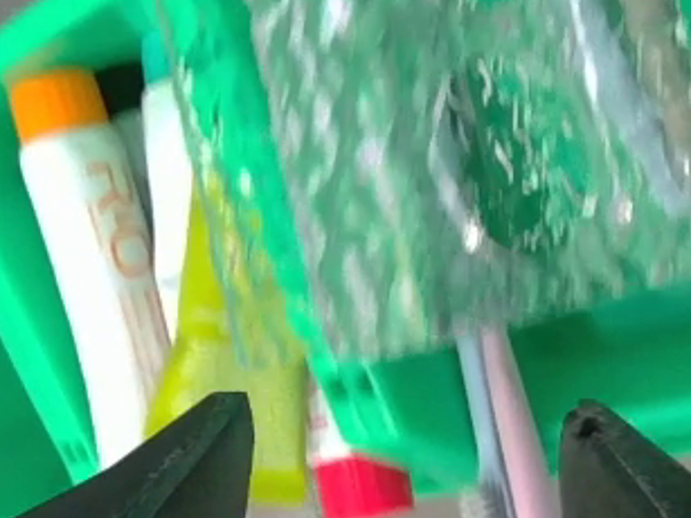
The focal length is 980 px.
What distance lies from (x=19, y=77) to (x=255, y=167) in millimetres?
107

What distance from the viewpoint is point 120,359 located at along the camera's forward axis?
0.300 m

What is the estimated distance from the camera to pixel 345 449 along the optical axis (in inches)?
10.14

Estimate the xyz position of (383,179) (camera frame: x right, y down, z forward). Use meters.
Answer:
(0.007, -0.013, 0.162)

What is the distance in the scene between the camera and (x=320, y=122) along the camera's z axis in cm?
16.6

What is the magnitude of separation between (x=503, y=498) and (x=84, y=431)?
0.139 meters

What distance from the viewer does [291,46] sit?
0.549ft

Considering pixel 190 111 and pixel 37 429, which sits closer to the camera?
pixel 190 111

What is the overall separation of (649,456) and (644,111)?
84 mm

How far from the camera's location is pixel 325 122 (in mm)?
166

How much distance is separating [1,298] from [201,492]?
0.221m

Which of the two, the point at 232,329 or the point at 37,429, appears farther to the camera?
the point at 37,429

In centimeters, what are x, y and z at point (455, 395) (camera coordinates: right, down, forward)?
(2.9, 3.6, 25.2)

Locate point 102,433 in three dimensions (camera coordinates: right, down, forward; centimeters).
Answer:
(-7.5, 5.5, 30.8)

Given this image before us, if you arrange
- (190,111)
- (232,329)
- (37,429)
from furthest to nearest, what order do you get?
1. (37,429)
2. (232,329)
3. (190,111)

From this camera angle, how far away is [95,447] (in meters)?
0.316

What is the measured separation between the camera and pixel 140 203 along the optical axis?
31.4 cm

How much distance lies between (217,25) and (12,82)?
9.9cm

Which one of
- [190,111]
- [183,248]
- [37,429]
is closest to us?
[190,111]

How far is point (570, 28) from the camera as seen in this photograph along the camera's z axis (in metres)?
0.173

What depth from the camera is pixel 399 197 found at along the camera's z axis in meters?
0.161

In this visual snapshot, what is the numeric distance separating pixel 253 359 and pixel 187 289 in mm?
32
